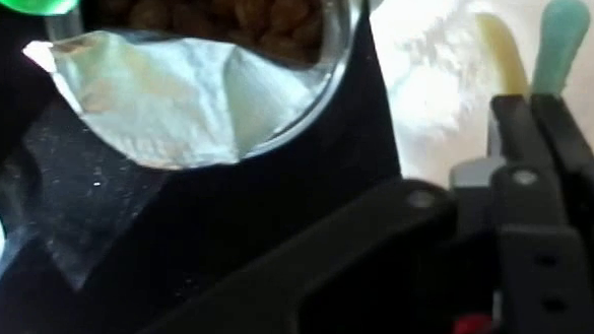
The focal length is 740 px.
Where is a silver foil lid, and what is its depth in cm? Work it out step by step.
Location: (184, 99)
Edges: (59, 91), (300, 116)
Span in the image = sqrt((300 - 59)^2 + (116 - 91)^2) = 242 px
Real span ≈ 6.4 cm
Depth = focal length * real span / span in the image = 740 * 6.4 / 242 = 19.6 cm
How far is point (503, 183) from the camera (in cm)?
12.6
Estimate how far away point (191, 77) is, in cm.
20.4
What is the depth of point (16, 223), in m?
0.303
